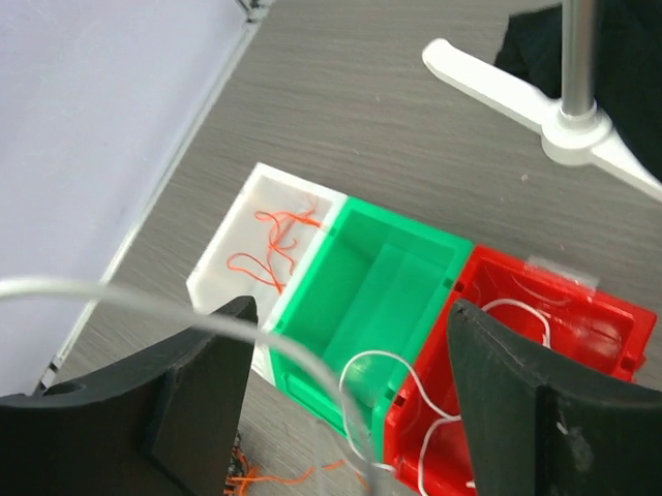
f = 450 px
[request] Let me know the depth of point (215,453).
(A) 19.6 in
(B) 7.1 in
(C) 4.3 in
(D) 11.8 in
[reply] (C)
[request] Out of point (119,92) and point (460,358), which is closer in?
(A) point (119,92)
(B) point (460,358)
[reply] (B)
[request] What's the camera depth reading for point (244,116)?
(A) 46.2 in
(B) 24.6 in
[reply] (B)
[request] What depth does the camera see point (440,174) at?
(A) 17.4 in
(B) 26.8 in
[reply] (A)
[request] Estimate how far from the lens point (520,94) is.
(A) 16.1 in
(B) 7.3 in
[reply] (A)
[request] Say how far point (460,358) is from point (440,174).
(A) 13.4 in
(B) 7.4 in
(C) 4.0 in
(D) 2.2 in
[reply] (A)
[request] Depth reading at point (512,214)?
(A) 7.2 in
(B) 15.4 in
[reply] (B)
